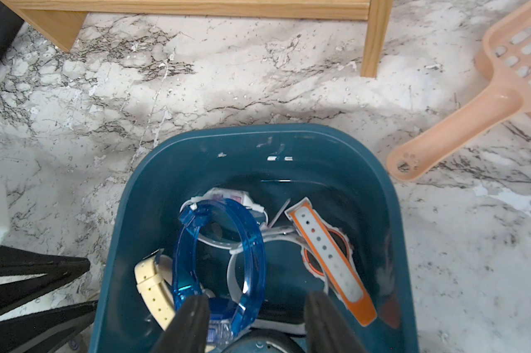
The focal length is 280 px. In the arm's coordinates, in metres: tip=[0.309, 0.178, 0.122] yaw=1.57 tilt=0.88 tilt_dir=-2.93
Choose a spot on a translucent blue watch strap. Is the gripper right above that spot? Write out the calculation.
Translucent blue watch strap: at (233, 315)
Spot straight below the gripper: (287, 294)
Offset right in the image ≈ -0.026 m
Offset up in the image ≈ -0.009 m
Image right, in the arm's axes = (cos(yaw), sin(yaw)) = (cos(1.57), sin(1.57)) = (0.001, 1.000)
Image up, in the arm's axes = (-sin(yaw), cos(yaw)) = (-1.000, 0.001)
Move = offset right * image right + offset up * image up = -0.026 * (0.001, 1.000) + (-0.009) * (-1.000, 0.001) = (0.009, -0.026) m
Goal = tip + move = (0.309, 0.178) + (0.009, -0.026) = (0.318, 0.152) m
Distance to move = sqrt(0.009^2 + (-0.026)^2) = 0.028 m
Lined up (within 0.02 m)? 0.028 >= 0.02, so no
